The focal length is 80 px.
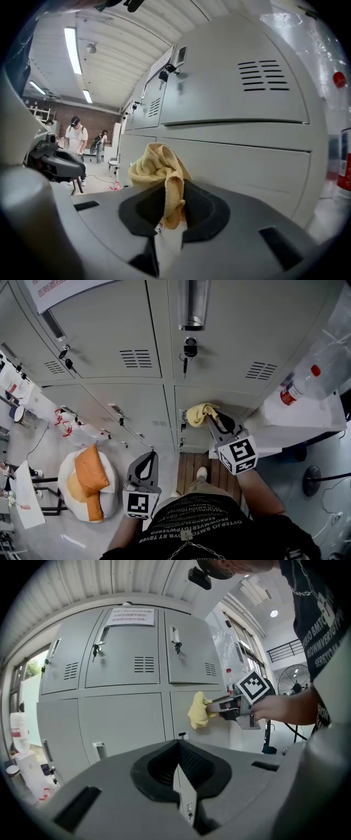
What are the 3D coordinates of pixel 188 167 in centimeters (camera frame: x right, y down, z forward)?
(2.3, 5.0, 14.3)

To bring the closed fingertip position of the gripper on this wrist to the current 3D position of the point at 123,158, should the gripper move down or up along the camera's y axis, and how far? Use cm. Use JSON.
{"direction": "down", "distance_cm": 7.9}

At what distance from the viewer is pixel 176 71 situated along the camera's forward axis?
0.585ft

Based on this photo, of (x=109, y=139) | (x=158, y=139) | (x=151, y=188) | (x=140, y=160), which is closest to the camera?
(x=151, y=188)

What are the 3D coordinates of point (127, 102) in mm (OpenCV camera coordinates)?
(-2185, -1656, 3228)

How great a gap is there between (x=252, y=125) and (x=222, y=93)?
2.56 inches

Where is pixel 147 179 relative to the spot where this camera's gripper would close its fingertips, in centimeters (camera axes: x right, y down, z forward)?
(-3.2, 0.2, -0.2)

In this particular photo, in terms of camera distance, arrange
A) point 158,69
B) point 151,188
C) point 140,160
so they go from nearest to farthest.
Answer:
1. point 151,188
2. point 140,160
3. point 158,69

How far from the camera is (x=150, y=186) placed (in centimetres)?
8.2

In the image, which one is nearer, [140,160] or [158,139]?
[140,160]

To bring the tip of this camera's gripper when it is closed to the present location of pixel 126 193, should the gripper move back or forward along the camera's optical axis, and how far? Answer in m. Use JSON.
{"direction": "back", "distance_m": 0.046}

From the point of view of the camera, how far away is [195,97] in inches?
5.60

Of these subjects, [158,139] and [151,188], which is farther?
[158,139]

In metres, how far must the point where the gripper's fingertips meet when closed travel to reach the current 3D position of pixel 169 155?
0.031

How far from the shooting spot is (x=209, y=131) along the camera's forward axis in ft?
0.409

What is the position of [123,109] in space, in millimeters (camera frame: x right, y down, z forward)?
(-2792, -1582, 3838)

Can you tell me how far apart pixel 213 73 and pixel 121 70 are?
8.518 feet

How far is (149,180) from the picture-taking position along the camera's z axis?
104mm

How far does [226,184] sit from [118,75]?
2940 mm

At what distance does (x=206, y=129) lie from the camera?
5.03 inches

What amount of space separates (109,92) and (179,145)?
397.8 centimetres

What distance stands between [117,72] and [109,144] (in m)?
3.567

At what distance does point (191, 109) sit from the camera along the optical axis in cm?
14.6

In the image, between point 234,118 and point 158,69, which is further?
point 158,69

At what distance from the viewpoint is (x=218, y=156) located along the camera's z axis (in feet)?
0.359

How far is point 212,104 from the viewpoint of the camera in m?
0.120

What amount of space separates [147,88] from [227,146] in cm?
46.5
